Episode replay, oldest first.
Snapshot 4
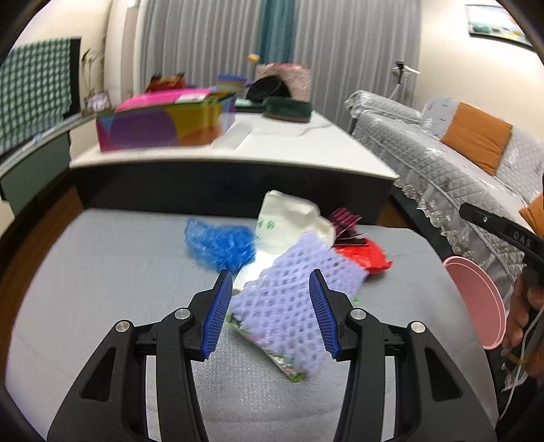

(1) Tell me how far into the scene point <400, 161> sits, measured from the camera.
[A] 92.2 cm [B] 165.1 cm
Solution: A
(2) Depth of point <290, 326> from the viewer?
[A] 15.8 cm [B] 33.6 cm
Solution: A
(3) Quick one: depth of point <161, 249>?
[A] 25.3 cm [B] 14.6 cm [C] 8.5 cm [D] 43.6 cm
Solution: A
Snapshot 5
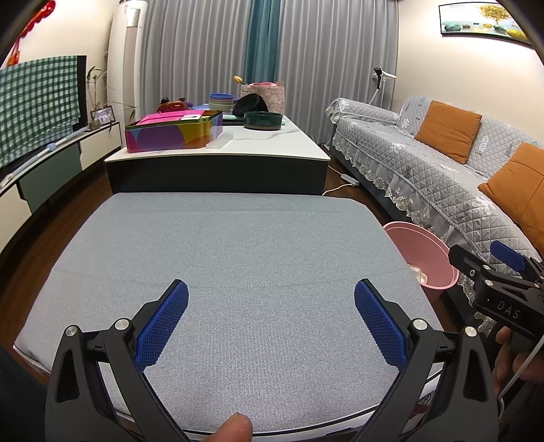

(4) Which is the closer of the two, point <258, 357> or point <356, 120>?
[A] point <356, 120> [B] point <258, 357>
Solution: B
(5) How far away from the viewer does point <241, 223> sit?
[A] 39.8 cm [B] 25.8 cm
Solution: A
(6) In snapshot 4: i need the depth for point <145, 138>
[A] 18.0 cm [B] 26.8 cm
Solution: B
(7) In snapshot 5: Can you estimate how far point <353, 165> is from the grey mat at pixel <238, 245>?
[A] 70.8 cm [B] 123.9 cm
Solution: B
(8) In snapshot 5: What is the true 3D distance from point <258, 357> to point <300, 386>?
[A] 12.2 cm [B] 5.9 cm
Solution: B
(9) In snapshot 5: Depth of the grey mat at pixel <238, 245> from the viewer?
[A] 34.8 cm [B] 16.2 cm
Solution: A
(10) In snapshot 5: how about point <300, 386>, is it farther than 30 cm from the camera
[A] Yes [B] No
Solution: B
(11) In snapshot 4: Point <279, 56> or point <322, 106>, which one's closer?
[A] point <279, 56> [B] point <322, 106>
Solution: A
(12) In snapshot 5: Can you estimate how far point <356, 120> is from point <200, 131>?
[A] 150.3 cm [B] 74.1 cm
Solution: A
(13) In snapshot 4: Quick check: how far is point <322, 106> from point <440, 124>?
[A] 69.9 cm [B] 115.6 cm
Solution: B
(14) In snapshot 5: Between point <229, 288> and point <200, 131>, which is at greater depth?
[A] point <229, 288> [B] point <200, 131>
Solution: B
